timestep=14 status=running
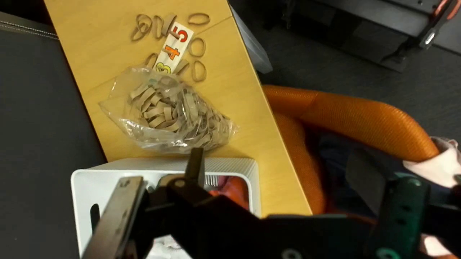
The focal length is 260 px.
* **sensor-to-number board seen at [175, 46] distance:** 622 mm.
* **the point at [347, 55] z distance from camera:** 1240 mm.
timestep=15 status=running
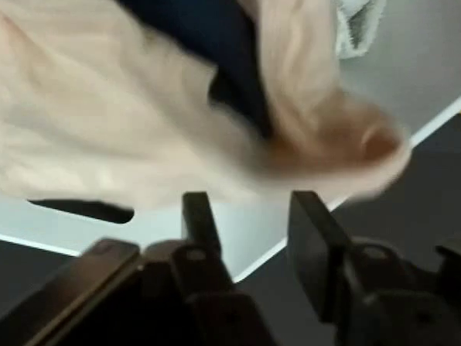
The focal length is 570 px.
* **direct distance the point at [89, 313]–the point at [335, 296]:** 61 mm.
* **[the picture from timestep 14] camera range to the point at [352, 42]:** 1187 mm.
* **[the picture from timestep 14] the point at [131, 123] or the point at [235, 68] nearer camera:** The point at [131, 123].
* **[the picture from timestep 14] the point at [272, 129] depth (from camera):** 588 mm.
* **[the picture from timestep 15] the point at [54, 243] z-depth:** 446 mm.
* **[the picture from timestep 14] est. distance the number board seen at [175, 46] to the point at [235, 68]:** 155 mm.
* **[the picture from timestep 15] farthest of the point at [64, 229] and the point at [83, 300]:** The point at [64, 229].
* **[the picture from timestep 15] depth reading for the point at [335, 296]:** 139 mm.
